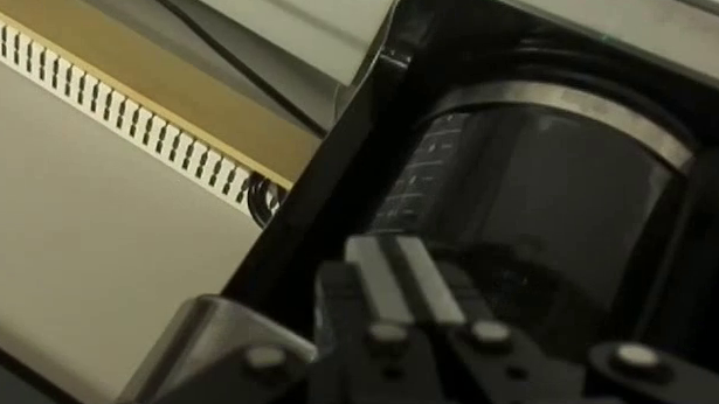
Estimate how far from the lens the spot at column 39, row 278 is.

25.3 inches

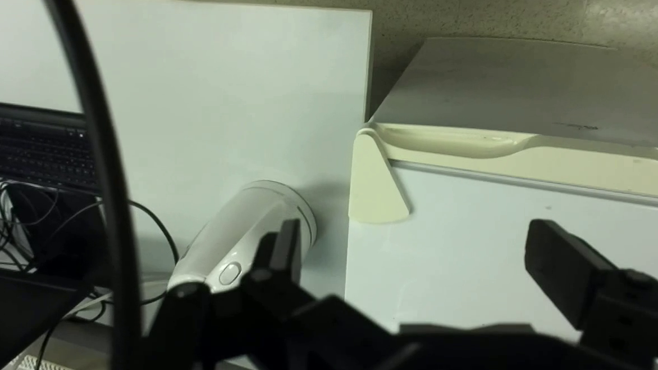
Estimate how far from the lens the spot at column 455, row 246 is.

18.3 inches

